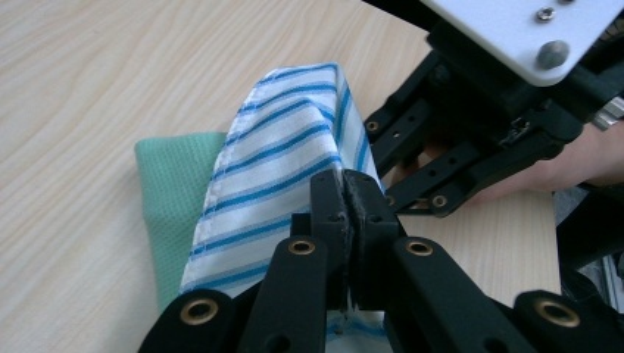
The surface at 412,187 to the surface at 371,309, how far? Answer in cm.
About 7.6 cm.
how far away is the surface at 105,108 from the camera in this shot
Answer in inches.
Depth: 8.3 in.
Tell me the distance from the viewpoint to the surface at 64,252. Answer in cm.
I'd say 16.2 cm.
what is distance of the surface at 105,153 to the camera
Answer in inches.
Estimated at 7.7 in.
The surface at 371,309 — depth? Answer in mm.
That's 82 mm.
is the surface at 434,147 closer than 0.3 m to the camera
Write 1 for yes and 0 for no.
1
